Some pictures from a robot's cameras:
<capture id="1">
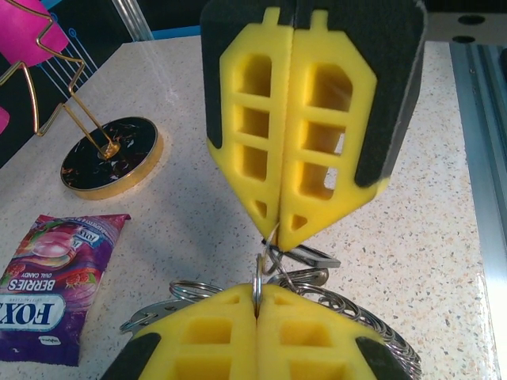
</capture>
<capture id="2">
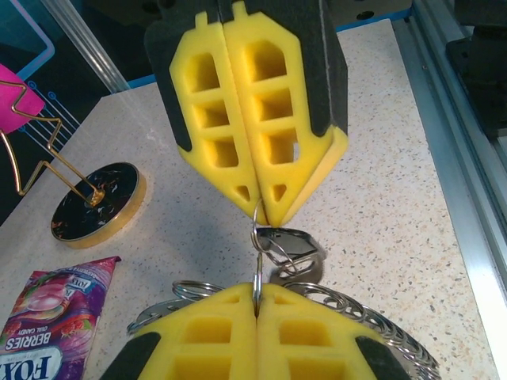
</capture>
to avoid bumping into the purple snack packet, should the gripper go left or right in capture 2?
Right

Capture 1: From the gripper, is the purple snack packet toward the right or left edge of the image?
Left

